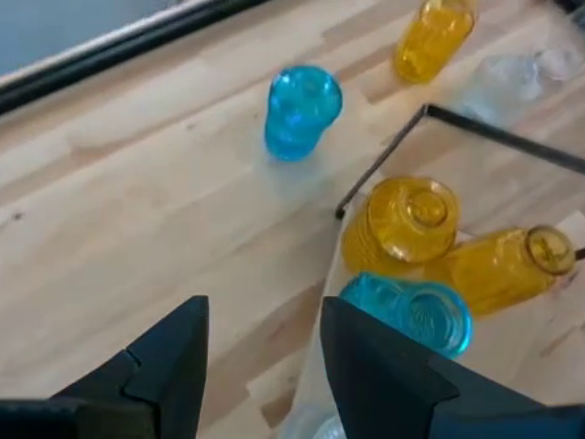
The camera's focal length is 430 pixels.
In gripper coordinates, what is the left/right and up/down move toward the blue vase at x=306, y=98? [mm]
right by 56 millimetres, up by 45 millimetres
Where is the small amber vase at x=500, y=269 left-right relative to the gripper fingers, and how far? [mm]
right by 183 millimetres
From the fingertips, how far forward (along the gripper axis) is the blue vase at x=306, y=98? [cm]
approx. 31.1 centimetres
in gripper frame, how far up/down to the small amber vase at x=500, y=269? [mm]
down by 68 millimetres
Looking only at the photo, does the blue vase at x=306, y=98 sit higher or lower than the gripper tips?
higher
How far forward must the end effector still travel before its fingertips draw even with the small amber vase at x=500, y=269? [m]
approx. 0.185 metres
